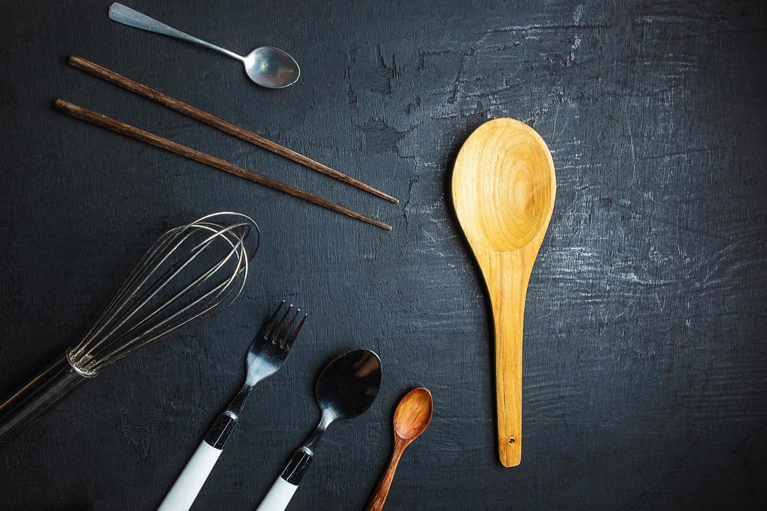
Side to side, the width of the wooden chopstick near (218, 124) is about 0.006 m.
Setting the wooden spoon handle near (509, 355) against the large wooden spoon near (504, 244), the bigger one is the large wooden spoon.
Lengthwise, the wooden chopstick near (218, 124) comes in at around 0.223 m.
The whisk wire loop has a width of 0.053 m.
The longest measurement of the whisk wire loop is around 0.141 m.
